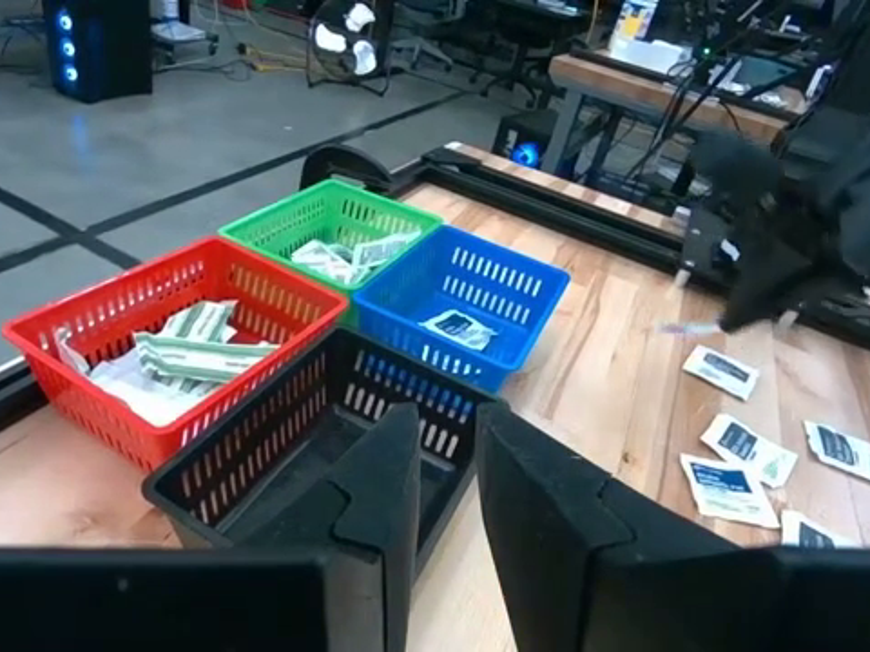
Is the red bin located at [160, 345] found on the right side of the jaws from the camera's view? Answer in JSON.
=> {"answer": false}
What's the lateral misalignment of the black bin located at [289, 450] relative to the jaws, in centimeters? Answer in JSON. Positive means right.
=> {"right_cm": -7.0}
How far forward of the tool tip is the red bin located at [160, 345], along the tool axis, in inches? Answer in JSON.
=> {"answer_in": 8.7}
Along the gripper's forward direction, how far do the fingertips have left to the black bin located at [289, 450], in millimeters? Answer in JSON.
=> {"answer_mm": 185}
